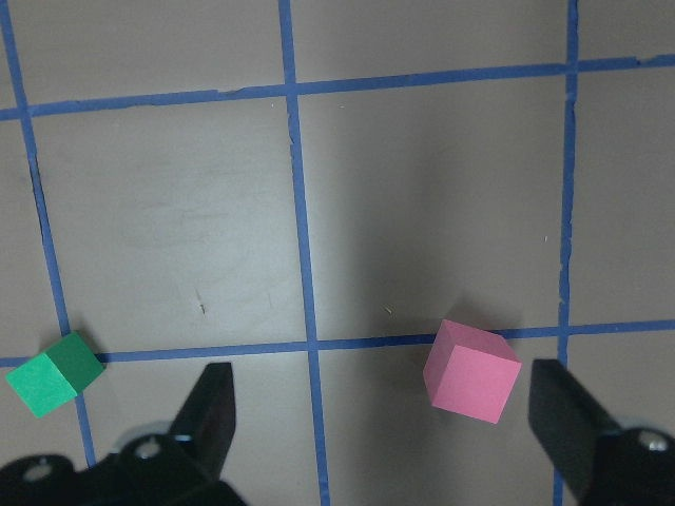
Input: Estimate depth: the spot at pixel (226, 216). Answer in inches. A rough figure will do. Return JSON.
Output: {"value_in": 18}
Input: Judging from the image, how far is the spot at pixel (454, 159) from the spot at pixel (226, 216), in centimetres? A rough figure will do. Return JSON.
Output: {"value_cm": 21}
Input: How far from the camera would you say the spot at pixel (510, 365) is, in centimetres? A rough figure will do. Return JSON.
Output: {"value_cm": 41}
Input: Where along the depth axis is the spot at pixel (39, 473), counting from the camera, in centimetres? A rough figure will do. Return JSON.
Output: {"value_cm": 9}
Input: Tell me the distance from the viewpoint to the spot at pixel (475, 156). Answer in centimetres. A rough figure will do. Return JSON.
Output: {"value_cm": 43}
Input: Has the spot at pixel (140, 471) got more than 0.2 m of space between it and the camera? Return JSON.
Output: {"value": false}
